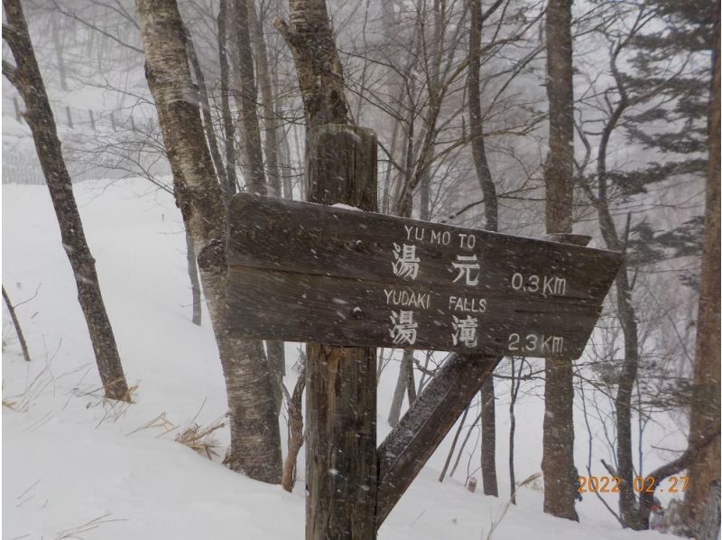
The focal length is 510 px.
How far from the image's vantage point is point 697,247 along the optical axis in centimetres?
951

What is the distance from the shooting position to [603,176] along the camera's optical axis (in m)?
7.84

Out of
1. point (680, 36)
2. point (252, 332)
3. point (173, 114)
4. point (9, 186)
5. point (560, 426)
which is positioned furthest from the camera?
point (9, 186)

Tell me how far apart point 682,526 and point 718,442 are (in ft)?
4.56

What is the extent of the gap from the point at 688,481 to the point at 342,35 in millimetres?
18399

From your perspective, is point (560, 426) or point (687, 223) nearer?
point (560, 426)

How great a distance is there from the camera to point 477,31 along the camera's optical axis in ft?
17.7

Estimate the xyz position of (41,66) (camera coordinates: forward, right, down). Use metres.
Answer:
(33.97, -21.42, -13.62)

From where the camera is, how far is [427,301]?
168 centimetres

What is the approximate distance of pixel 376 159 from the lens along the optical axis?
179 centimetres

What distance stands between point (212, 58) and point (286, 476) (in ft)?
42.8

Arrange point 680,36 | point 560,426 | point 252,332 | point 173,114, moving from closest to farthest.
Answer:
point 252,332, point 173,114, point 560,426, point 680,36

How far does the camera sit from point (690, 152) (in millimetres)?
8953

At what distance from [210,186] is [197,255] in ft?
1.70

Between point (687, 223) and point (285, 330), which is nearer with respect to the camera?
point (285, 330)

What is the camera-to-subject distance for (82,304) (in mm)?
5027

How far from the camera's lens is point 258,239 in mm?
1464

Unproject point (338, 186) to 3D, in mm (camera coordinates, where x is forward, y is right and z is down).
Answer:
(1688, -74, -278)

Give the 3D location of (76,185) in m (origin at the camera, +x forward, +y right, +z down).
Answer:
(21.03, -11.80, -3.50)

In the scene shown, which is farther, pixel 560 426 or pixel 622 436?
pixel 622 436

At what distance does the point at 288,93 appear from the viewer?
466 centimetres

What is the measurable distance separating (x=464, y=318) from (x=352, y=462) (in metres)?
0.62

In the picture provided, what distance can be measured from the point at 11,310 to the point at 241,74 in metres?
3.86
